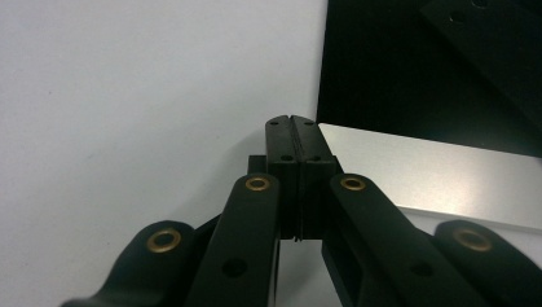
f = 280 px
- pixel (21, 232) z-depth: 96 millimeters
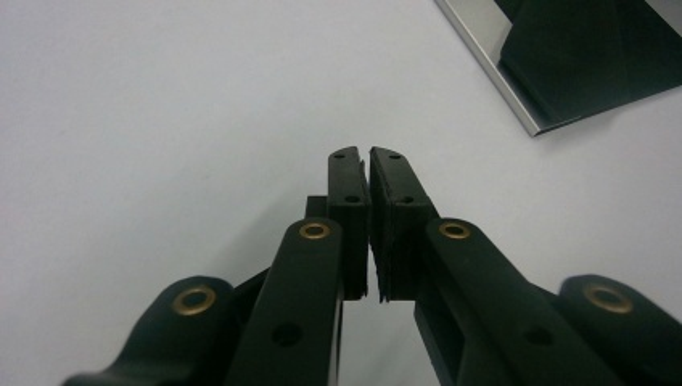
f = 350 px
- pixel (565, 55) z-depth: 194 millimeters
